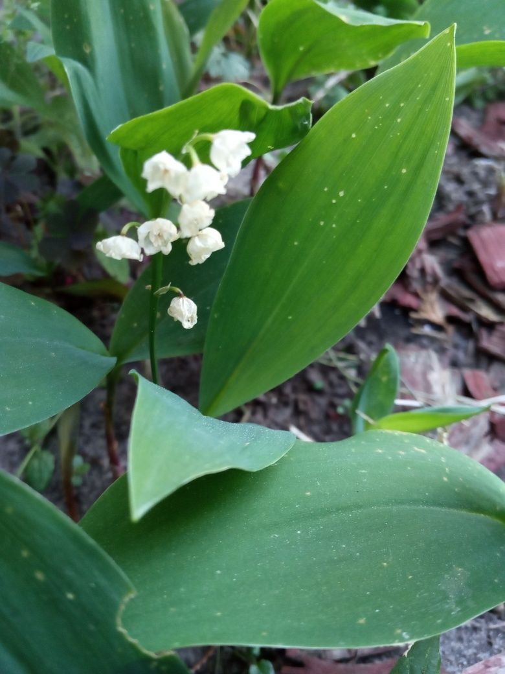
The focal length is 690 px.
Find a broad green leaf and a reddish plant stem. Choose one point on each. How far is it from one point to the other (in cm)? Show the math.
Broad green leaf: pixel (331, 228), depth: about 23.9 cm
Reddish plant stem: pixel (111, 427), depth: about 30.4 cm
Difference across the image: about 11.9 cm
Depth difference = 30.4 - 23.9 = 6.5 cm
Distance = sqrt(difference across the image^2 + depth difference^2) = sqrt(11.9^2 + 6.5^2) = 13.6 cm
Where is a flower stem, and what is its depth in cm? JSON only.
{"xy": [154, 312], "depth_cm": 23.5}
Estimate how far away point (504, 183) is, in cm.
43.0
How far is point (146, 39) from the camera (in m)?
0.273
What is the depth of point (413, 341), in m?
0.393
